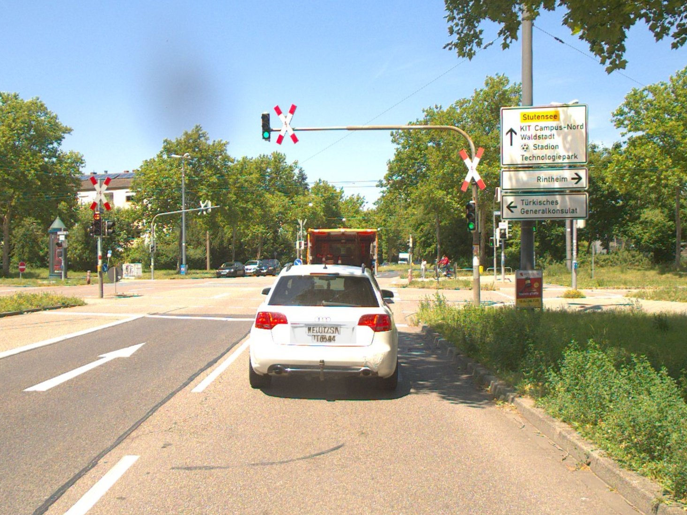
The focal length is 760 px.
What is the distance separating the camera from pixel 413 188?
6240cm

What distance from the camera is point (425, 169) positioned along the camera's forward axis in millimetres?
76207

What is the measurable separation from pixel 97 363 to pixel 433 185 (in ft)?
168

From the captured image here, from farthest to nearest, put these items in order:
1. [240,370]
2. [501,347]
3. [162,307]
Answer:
[162,307]
[240,370]
[501,347]

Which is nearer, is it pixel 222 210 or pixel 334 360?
pixel 334 360

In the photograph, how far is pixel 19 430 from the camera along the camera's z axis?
22.0 feet

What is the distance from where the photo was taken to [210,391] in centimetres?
859

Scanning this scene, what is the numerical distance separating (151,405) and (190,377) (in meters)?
1.80

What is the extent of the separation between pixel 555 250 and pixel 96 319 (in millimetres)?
51852

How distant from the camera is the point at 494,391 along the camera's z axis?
882cm

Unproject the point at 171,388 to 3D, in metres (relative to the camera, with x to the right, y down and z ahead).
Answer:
(-2.02, 1.46, 8.81)

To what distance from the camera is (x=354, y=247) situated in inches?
1068

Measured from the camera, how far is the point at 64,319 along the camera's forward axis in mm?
18901

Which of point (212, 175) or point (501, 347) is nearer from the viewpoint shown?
point (501, 347)

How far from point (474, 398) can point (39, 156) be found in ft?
214

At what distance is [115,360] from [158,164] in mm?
67734

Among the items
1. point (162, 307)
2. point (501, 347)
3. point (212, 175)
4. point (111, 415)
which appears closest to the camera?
point (111, 415)

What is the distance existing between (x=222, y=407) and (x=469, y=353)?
4733 mm

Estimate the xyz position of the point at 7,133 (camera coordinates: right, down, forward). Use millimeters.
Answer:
(-28831, -10170, 64032)

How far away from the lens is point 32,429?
676 centimetres

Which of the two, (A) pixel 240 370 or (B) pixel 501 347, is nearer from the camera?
(B) pixel 501 347

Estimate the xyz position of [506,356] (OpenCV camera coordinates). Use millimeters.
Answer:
(2026, 1178, 9462)

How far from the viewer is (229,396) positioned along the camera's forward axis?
27.1ft
